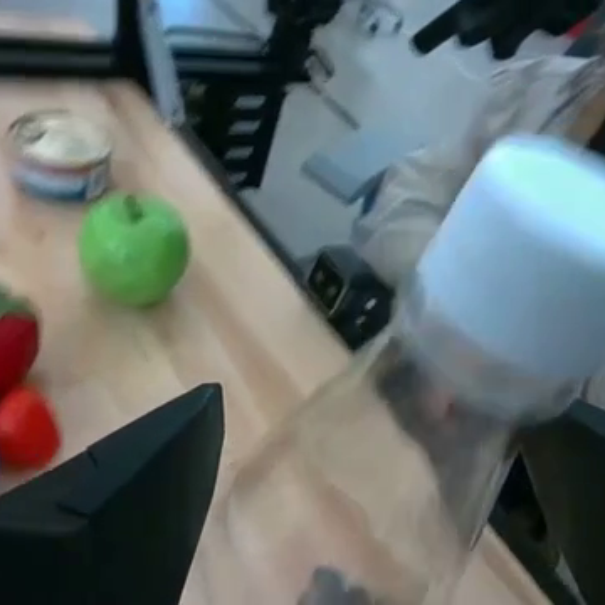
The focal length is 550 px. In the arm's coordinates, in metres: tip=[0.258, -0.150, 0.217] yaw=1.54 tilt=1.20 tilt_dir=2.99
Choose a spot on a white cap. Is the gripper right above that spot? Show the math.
White cap: pixel (548, 252)
Going straight down, the gripper lands at: (375, 402)
Gap right in the image: about 0.003 m
Gap up in the image: about -0.013 m (measured parallel to the ground, though from here the point appears above the landing spot)
Image right, in the arm's axes = (cos(yaw), sin(yaw)) = (cos(1.54), sin(1.54)) = (0.031, 1.000)
Image up, in the arm's axes = (-sin(yaw), cos(yaw)) = (-1.000, 0.031)
Move = gap right * image right + gap up * image up = 0.003 * (0.031, 1.000) + (-0.013) * (-1.000, 0.031) = (0.013, 0.003) m
New position = tip + move = (0.258, -0.150) + (0.013, 0.003) = (0.271, -0.147) m
Length of the move = sqrt(0.013^2 + 0.003^2) = 0.013 m
Lined up (within 0.02 m)? 0.013 < 0.02, so yes
